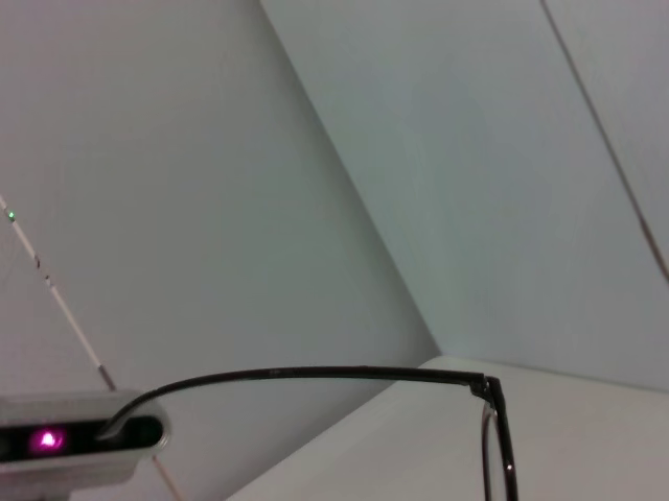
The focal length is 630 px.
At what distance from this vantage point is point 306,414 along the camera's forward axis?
0.804m

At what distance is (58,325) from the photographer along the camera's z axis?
0.693 meters

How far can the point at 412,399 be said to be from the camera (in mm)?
786

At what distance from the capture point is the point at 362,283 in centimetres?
85.7

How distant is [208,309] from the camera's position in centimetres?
76.2

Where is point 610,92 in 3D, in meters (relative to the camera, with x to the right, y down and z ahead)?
(0.200, -0.119, 0.475)

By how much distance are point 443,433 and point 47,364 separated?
428mm

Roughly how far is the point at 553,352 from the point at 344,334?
0.890 ft

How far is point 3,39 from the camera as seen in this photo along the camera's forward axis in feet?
2.291

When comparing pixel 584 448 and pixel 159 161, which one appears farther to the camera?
pixel 159 161

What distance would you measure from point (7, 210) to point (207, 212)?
0.213 metres

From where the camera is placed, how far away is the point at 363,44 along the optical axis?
714 millimetres

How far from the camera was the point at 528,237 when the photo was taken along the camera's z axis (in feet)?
2.064

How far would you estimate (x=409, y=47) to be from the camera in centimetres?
64.8

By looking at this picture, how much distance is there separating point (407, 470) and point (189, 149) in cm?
44.6

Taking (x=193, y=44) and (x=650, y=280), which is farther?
(x=193, y=44)

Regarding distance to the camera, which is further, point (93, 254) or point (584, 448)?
point (93, 254)

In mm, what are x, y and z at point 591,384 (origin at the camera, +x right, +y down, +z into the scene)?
(246, 131, 632)

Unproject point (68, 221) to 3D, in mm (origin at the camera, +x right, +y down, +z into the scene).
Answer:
(-303, -34, 707)

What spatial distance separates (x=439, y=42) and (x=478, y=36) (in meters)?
0.054

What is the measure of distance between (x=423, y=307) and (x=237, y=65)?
0.406 m
